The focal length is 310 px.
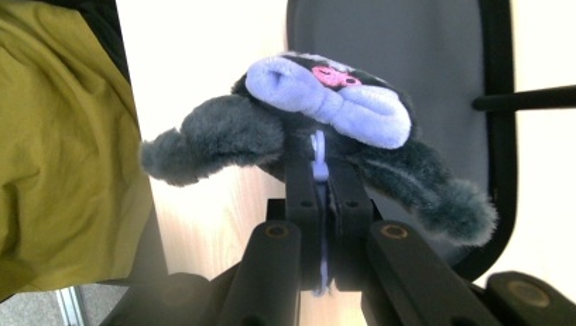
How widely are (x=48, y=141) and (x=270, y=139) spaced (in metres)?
0.33

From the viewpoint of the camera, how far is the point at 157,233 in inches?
14.76

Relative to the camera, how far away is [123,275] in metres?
0.41

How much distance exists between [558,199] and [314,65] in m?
0.27

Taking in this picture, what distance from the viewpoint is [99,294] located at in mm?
1346

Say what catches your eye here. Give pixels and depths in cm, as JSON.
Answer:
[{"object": "plush", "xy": [329, 100], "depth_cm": 9.5}]

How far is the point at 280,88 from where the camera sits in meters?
0.09

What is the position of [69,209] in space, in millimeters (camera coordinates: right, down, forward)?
(-253, 54, 355)

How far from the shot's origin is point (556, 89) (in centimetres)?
15.8

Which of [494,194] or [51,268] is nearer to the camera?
[494,194]

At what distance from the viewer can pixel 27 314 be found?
1.46 meters

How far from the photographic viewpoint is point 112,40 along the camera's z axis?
0.36m

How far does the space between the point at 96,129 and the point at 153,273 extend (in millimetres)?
193

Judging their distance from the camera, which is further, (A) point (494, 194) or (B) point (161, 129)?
(B) point (161, 129)

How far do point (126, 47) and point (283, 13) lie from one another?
147 mm

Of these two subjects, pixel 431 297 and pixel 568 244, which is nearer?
pixel 431 297

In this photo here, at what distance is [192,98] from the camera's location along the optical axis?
27.9 centimetres

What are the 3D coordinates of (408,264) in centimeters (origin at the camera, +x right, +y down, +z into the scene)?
(2.4, 2.0, 6.0)
